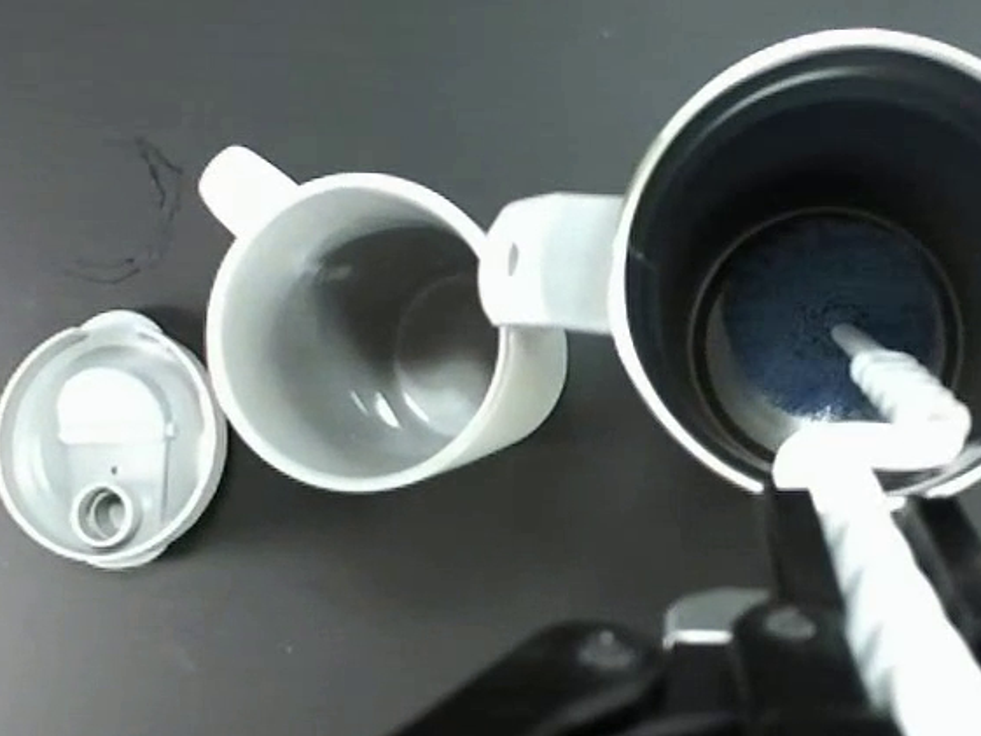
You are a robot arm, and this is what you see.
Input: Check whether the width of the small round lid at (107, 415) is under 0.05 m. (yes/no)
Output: No.
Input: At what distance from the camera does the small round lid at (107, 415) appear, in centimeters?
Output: 47.5 cm.
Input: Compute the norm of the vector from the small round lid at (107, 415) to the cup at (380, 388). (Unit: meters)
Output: 0.108 m.
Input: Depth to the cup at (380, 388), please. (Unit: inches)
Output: 17.8 in.
